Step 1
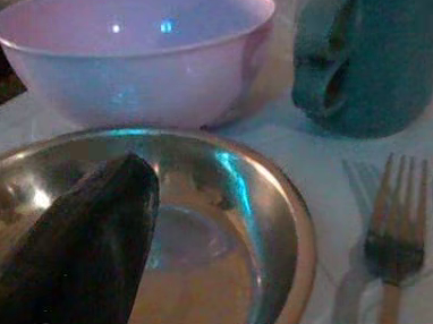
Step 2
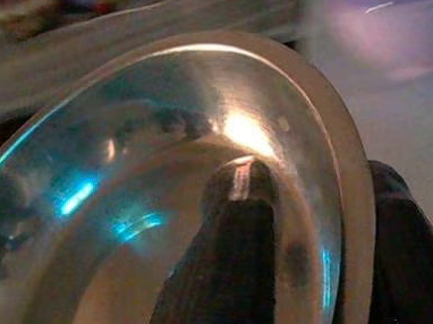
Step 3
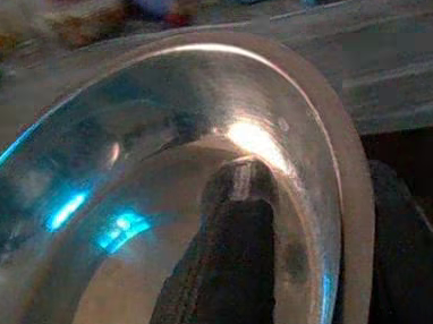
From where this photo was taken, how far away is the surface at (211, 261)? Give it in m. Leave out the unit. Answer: 0.068
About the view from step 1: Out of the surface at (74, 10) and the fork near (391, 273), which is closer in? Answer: fork near (391, 273)
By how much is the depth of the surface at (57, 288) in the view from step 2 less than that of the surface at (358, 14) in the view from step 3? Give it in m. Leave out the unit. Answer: 0.353
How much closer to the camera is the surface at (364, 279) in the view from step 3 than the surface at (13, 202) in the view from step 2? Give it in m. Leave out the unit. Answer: 0.104
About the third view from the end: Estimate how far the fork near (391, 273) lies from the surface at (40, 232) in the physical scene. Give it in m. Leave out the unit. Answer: 0.121
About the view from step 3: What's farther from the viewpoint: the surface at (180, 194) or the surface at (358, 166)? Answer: surface at (180, 194)
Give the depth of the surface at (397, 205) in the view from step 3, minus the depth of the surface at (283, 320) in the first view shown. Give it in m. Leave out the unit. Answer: -0.042
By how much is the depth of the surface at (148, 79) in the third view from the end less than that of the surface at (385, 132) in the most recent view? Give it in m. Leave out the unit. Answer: 0.123
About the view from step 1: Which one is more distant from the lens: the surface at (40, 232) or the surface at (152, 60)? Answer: surface at (152, 60)
